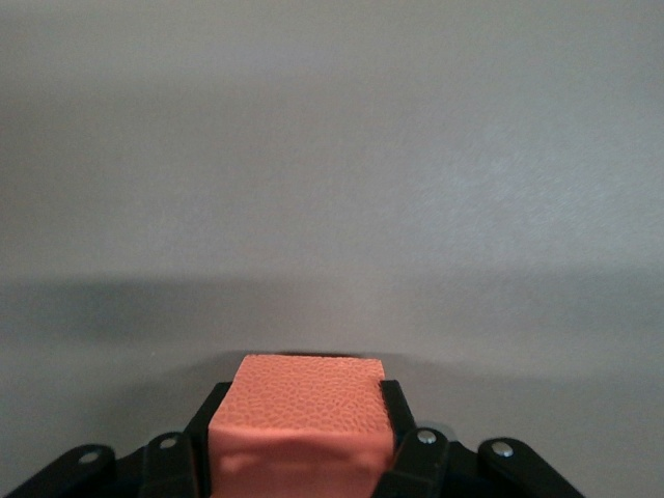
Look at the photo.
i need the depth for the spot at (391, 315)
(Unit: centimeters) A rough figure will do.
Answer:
20 cm or so.
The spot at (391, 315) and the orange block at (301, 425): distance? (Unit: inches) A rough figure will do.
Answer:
Approximately 3 in.
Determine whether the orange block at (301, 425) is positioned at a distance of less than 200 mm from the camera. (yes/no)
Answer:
yes
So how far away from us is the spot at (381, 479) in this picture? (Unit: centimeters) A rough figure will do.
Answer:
About 9 cm from the camera.
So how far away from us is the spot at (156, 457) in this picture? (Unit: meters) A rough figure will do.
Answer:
It's 0.11 m away.
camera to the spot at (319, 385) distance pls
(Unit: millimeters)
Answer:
I'd estimate 152 mm.
